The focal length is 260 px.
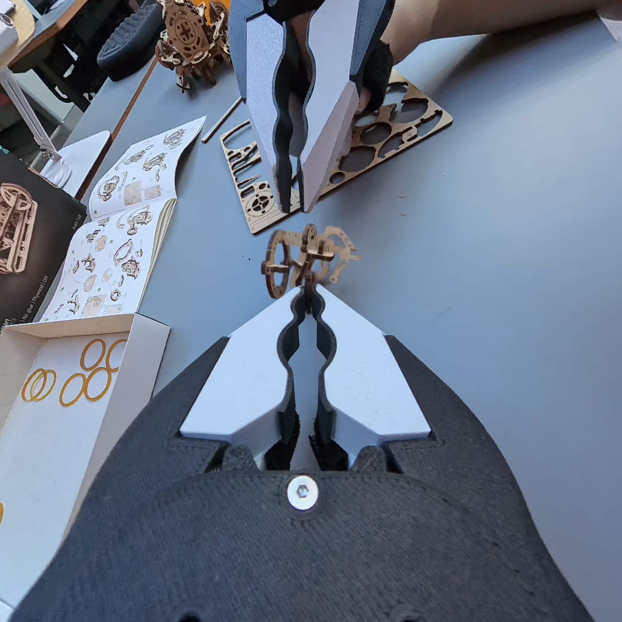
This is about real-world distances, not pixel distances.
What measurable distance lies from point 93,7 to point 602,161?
2.968 metres

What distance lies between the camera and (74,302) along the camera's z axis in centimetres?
27.6

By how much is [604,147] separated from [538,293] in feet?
0.343

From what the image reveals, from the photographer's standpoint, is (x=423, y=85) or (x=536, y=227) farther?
(x=423, y=85)

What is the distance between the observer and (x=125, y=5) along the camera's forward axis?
7.304ft

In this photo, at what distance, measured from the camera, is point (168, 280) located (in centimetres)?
24.2

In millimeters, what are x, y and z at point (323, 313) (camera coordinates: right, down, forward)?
(5, 1, 108)

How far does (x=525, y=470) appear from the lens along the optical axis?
11.1 cm

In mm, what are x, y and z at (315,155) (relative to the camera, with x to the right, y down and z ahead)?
(2, -84, 142)

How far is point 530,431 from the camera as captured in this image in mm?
116

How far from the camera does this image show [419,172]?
19.3 cm

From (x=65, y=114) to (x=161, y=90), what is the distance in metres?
4.881

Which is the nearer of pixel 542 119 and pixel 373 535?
pixel 373 535

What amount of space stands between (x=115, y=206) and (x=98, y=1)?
2.722 meters

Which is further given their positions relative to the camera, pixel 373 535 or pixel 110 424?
pixel 110 424

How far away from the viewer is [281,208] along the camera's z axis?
15.9 cm

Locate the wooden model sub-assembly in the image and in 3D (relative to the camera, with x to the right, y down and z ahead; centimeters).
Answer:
[304,259], at (-0.3, -2.8, 14.0)

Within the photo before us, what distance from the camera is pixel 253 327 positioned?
101mm

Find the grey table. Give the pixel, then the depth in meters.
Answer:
[488,269], 0.150 meters
